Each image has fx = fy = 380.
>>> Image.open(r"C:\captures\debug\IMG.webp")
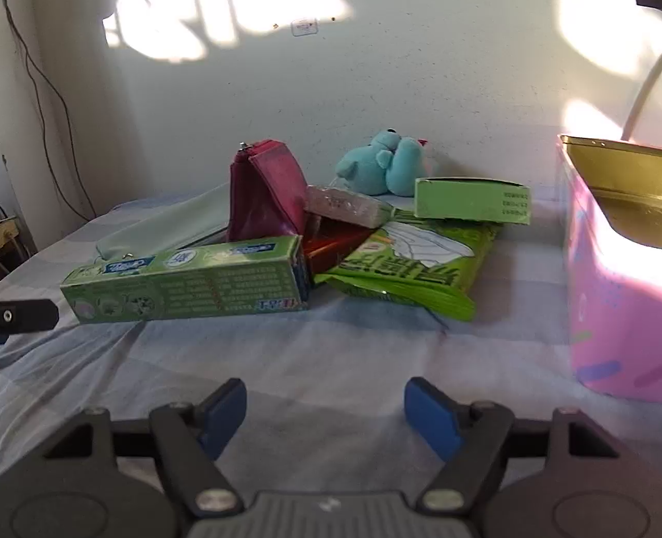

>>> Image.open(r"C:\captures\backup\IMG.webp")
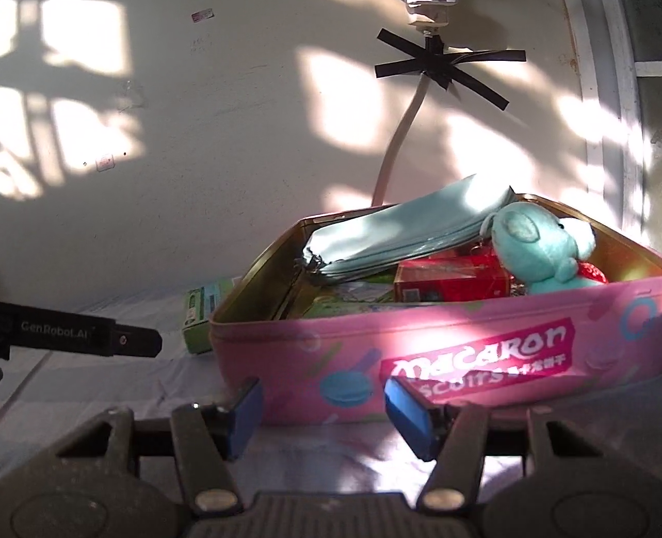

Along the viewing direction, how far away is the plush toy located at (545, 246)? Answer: Roughly 0.238 meters
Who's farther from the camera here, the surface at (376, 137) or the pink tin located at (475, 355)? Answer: The surface at (376, 137)
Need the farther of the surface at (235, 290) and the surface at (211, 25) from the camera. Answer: The surface at (211, 25)
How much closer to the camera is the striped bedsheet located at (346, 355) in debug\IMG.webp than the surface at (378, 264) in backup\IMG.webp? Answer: 0.146 meters
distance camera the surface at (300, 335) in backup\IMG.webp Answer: Roughly 0.198 meters
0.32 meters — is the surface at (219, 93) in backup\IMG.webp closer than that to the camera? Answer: No
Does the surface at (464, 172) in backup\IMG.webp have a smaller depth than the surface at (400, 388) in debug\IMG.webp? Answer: No
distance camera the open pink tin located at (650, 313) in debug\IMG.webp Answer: Roughly 0.109 meters
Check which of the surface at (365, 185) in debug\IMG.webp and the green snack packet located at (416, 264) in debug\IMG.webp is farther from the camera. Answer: The surface at (365, 185) in debug\IMG.webp
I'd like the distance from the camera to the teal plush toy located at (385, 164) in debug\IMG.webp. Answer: Roughly 0.391 meters
